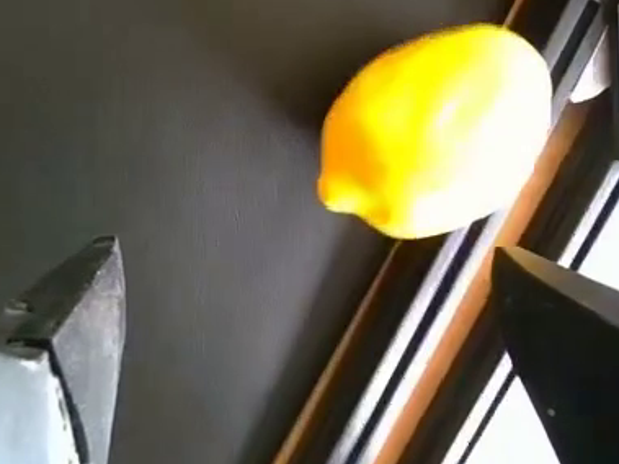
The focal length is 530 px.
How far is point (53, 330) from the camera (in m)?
0.07
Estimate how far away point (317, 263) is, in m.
0.20
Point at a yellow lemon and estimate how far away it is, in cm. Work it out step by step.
Position in the image: (436, 128)
Edges: (322, 131), (547, 131)
Apparent size = 547 - 322 = 225 px
Physical size ≈ 6.2 cm
Depth = focal length · physical size / apparent size = 530 · 6.2 / 225 = 14.6 cm
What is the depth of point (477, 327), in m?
0.22
